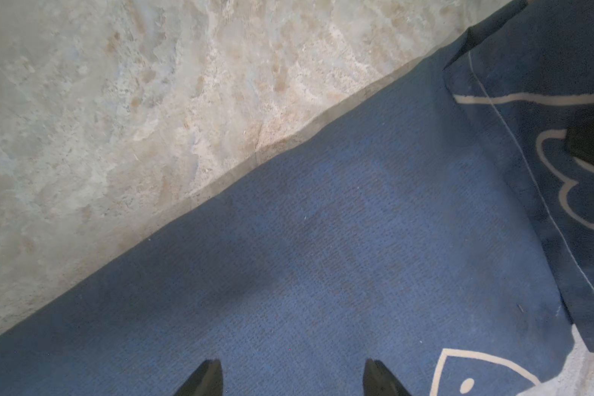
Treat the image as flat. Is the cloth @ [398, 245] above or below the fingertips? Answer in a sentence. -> The cloth @ [398, 245] appears above the fingertips in the image.
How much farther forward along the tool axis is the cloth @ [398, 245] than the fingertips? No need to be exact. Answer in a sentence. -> Along the gripper's pointing direction, the cloth @ [398, 245] lies ahead of the fingertips by 0.07 m.
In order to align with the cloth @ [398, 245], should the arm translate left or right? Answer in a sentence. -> Relative to the end effector, the cloth @ [398, 245] falls on the right.
